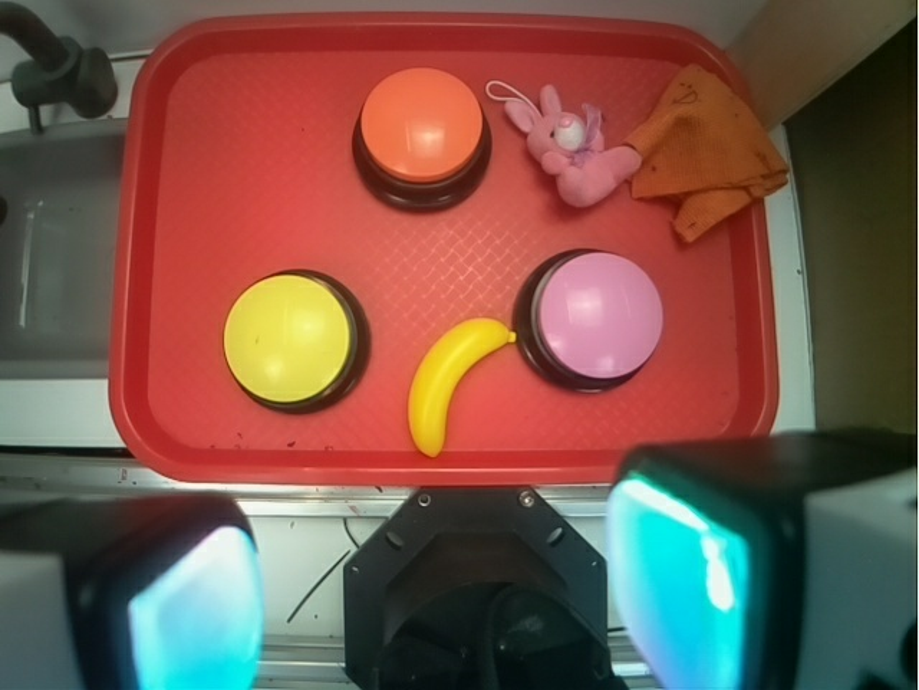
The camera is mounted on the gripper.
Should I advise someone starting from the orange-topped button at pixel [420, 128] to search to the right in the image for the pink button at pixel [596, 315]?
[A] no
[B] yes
[B]
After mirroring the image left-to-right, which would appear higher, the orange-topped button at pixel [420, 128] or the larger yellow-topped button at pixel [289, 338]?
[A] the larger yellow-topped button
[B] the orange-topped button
[B]
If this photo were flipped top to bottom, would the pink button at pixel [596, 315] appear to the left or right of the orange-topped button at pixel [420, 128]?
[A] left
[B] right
[B]
